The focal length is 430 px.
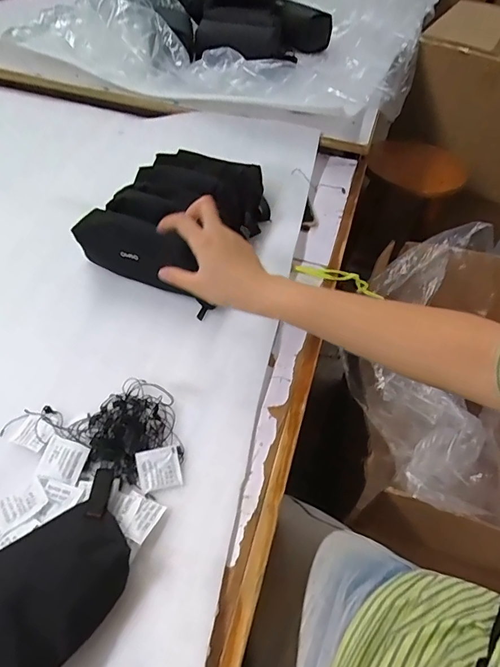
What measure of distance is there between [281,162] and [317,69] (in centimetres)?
22.2

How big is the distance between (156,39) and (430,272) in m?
0.76

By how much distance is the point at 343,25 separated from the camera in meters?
1.19

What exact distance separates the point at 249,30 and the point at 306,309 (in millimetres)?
828

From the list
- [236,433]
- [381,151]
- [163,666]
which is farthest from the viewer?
[381,151]

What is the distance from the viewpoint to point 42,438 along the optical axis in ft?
1.47

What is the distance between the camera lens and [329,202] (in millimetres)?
763

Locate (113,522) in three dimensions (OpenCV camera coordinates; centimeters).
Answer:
(-12.1, 16.8, 38.5)

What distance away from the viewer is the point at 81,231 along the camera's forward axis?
22.24 inches

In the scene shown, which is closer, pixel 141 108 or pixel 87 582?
pixel 87 582

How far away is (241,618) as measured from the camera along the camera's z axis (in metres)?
0.37

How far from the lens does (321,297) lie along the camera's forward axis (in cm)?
42.8

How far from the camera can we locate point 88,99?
93.2cm

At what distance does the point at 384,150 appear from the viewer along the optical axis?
1298mm

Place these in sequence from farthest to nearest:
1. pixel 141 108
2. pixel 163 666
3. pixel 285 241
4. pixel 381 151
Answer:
pixel 381 151
pixel 141 108
pixel 285 241
pixel 163 666

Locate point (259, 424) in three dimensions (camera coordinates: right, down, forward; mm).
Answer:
(10, 102, 486)

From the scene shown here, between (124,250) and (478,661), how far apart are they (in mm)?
543

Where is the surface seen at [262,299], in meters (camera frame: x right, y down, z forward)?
(0.012, -0.034, 0.445)

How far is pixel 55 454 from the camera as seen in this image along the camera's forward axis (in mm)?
437

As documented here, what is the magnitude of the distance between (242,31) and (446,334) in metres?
0.90

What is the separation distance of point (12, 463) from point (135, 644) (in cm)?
21.0

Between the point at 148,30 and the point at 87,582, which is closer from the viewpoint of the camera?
the point at 87,582

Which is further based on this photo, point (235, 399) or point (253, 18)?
point (253, 18)
